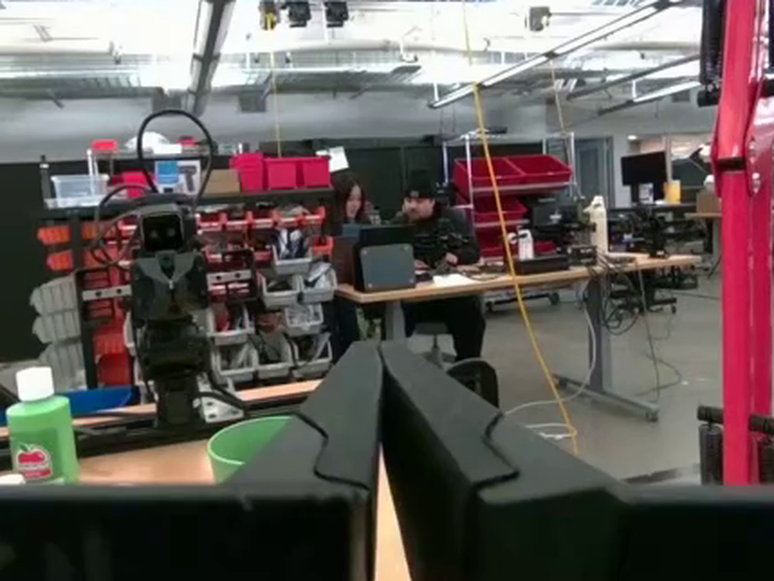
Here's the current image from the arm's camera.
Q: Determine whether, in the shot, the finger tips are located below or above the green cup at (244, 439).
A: above
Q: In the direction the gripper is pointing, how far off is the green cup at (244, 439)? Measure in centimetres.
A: 27.0
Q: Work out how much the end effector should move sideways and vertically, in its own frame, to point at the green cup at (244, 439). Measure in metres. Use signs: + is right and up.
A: (-0.065, -0.219)
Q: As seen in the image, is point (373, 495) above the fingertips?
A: no
